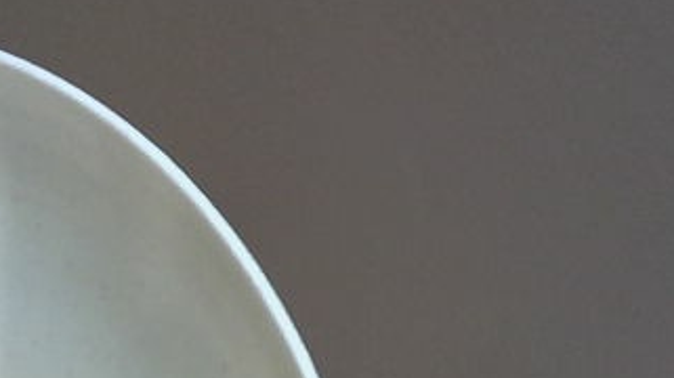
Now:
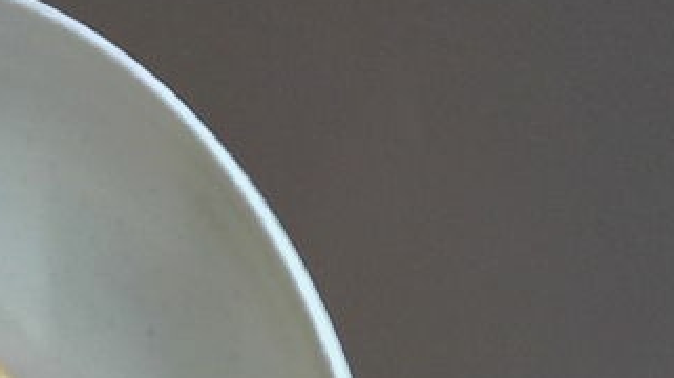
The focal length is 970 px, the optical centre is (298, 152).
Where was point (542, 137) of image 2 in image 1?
[544, 208]
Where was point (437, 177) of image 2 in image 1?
[436, 244]
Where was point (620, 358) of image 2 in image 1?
out of view
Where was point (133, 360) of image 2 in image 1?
out of view
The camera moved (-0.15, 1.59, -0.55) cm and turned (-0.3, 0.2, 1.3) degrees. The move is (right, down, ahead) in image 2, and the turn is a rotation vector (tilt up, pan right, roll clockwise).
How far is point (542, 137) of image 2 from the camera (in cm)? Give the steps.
Same point in image 1: (544, 208)
Lens distortion: small
Without the rotation = (544, 208) rotated by (0.3, -0.2, -1.3) degrees = (541, 197)
Disparity in y = 197 - 137 = 60 px
Pixels from centre = 197 - 152 = 45 px
Depth = (focal length × move down - pixels from centre × move ahead) / disparity = (970 × 1.59 - 45 × (-0.55)) / 60 = (1542.3 - (-24.75)) / 60 = 1567.05 / 60 = 26.1 cm
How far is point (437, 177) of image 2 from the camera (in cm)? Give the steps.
Same point in image 1: (436, 244)
Lens distortion: small
Without the rotation = (436, 244) rotated by (0.3, -0.2, -1.3) degrees = (434, 236)
Disparity in y = 236 - 177 = 59 px
Pixels from centre = 236 - 152 = 84 px
Depth = (focal length × move down - pixels from centre × move ahead) / disparity = (970 × 1.59 - 84 × (-0.55)) / 59 = (1542.3 - (-46.2)) / 59 = 1588.5 / 59 = 26.9 cm
